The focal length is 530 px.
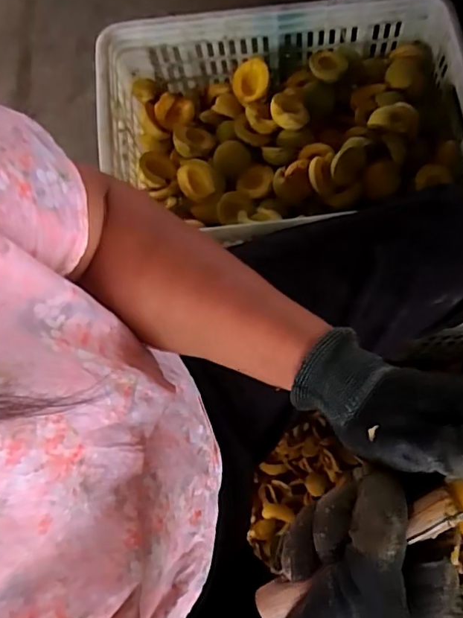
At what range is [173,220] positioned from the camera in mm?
346

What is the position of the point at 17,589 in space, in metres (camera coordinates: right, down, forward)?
(-0.097, 0.130, 0.255)

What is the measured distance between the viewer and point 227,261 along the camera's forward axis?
0.334 meters

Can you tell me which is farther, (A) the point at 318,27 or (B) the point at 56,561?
(A) the point at 318,27

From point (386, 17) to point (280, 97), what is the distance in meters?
0.203

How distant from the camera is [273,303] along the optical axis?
32.3 centimetres

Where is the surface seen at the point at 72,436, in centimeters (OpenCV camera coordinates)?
(-7.5, 6.2, 26.4)

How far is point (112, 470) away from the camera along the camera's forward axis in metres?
0.310

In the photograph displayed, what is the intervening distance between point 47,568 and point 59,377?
0.096 meters

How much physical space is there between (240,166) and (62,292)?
559 mm

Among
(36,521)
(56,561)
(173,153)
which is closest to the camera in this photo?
(36,521)

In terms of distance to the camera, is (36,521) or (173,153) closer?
(36,521)

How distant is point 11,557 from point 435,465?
194 mm

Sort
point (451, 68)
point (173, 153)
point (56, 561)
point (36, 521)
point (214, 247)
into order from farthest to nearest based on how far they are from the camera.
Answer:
point (173, 153) → point (451, 68) → point (214, 247) → point (56, 561) → point (36, 521)

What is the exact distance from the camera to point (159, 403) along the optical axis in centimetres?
33.8

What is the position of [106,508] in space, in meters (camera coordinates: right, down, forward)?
(-0.071, 0.116, 0.315)

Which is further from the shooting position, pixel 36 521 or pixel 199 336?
pixel 199 336

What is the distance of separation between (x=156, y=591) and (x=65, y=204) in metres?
0.255

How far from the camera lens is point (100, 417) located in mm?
288

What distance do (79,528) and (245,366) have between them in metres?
0.128

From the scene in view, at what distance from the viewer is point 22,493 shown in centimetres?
24.2

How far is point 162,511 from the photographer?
361mm

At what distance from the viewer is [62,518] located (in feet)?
0.877
